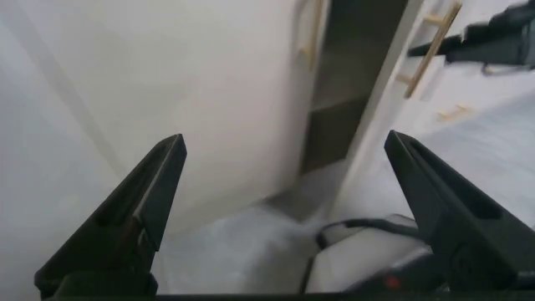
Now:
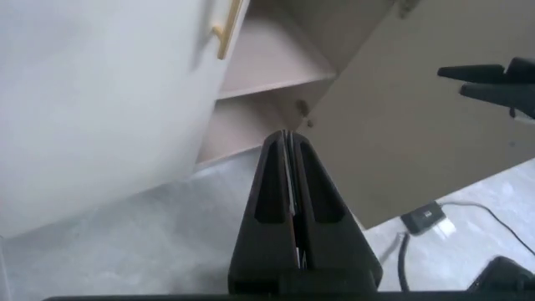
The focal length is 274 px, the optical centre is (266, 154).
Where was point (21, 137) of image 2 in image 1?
[189, 141]
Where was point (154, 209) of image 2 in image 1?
[269, 216]
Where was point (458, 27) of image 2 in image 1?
out of view
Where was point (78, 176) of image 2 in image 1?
[217, 177]
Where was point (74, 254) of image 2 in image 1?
[213, 249]
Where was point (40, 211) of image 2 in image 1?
[194, 207]
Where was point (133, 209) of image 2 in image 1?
[253, 216]
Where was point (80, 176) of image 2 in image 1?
[218, 177]
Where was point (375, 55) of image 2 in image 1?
hidden
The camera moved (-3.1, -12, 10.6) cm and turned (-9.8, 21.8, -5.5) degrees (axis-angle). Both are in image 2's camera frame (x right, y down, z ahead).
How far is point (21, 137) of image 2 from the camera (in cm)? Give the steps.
Match in image 1: (189, 141)
Lens distortion: small
With the camera's turn undone = (189, 141) rotated by (9.8, -21.8, 5.5) degrees = (56, 69)
Shift in y = 69 - 137 = -68 px
Pixels from centre = 69 - 154 = -85 px
Depth = (focal length * move down - pixels from centre * move ahead) / shift = (274 * (-12) - (-85) * 10.6) / (-68) = (-3288 - (-901)) / (-68) = -2387 / (-68) = 35.1 cm
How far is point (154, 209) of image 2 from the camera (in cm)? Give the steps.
Match in image 1: (269, 216)
Lens distortion: small
With the camera's turn undone = (269, 216) rotated by (9.8, -21.8, 5.5) degrees = (157, 165)
Shift in y = 165 - 209 = -44 px
Pixels from centre = 165 - 154 = 11 px
Depth = (focal length * move down - pixels from centre * move ahead) / shift = (274 * (-12) - 11 * 10.6) / (-44) = (-3288 - 116.6) / (-44) = -3404.6 / (-44) = 77.4 cm
